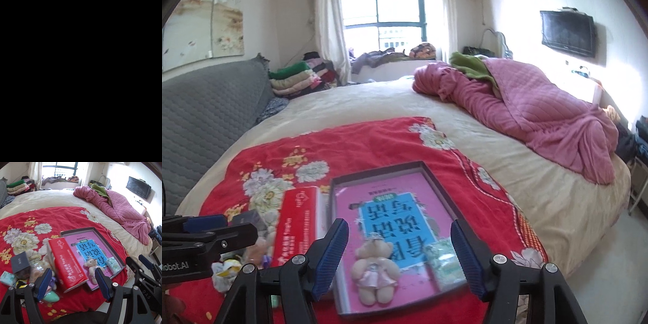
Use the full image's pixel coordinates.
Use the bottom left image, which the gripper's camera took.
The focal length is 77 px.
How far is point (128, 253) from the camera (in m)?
0.40
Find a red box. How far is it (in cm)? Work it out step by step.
Location: (70, 264)
Endpoints: (55, 267), (76, 258)
Size in pixels = √((76 − 55)² + (267 − 258)²) = 23 px
Real size ≈ 7.0 cm
Depth = focal length × real size / size in pixels = 77 × 7.0 / 23 = 23.4 cm
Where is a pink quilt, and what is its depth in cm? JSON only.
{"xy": [118, 205], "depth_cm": 70.9}
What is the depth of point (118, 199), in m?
0.74
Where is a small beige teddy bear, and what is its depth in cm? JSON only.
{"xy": [91, 268], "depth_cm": 27.9}
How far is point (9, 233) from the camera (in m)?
0.36
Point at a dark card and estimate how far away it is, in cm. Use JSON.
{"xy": [20, 262], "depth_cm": 21.7}
